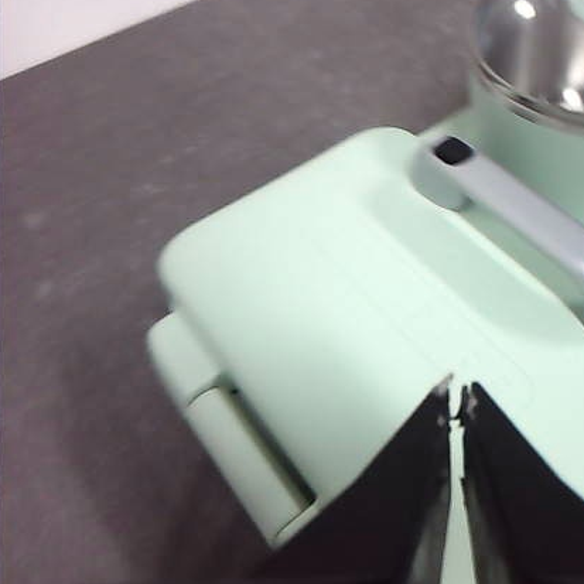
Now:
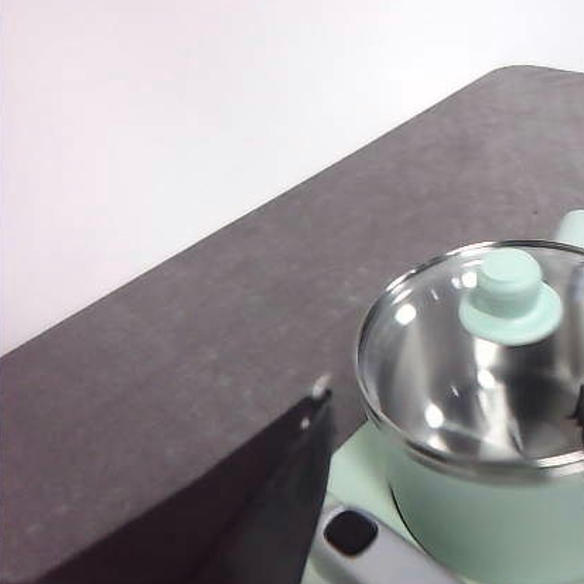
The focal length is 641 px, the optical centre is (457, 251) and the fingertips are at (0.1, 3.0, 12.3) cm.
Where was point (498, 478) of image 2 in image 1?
[581, 129]
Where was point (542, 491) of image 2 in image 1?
out of view
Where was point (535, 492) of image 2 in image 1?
out of view
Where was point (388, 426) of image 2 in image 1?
[495, 82]
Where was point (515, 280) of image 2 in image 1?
out of view
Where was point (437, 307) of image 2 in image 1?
[549, 11]
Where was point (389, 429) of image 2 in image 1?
[495, 85]
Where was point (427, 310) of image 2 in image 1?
[541, 11]
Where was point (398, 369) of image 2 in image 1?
[505, 51]
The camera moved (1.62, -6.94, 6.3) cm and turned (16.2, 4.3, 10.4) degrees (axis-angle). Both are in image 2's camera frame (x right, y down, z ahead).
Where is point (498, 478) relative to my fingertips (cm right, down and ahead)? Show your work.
Same point in image 1: (581, 129)
Lens distortion: small
With the camera's turn undone = (581, 129) rotated by (-16.2, -4.3, -10.4) degrees = (523, 296)
Shift in y = 296 - 478 = -182 px
Pixels from centre = 296 - 251 = 45 px
Depth = (focal length * move down - pixels from centre * move ahead) / shift = (641 * (-6.94) - 45 * 6.3) / (-182) = (-4448.54 - 283.5) / (-182) = -4732.04 / (-182) = 26.0 cm
Right of the camera = (x - centre x) * depth / focal length = (498 - 457) * 26.0 / 641 = 1.7 cm
Down from the camera = (y - centre y) * depth / focal length = (478 - 251) * 26.0 / 641 = 9.2 cm
From the fingertips = (right, down, depth) - fingertips = (1.7, 9.2, 26.0) - (0.1, 3.0, 12.3) = (1.6, 6.2, 13.7) cm
Between the fingers? no
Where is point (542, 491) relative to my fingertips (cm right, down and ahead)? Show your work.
Same point in image 1: out of view, so can't triangulate
Depth by eye: about 26.3 cm
Right of the camera = (x - centre x) * depth / focal length = (542 - 457) * 26.3 / 641 = 3.5 cm
Down from the camera = (y - centre y) * depth / focal length = (491 - 251) * 26.3 / 641 = 9.8 cm
From the fingertips = (right, down, depth) - fingertips = (3.5, 9.8, 26.3) - (0.1, 3.0, 12.3) = (3.4, 6.8, 14.0) cm
Between the fingers? no
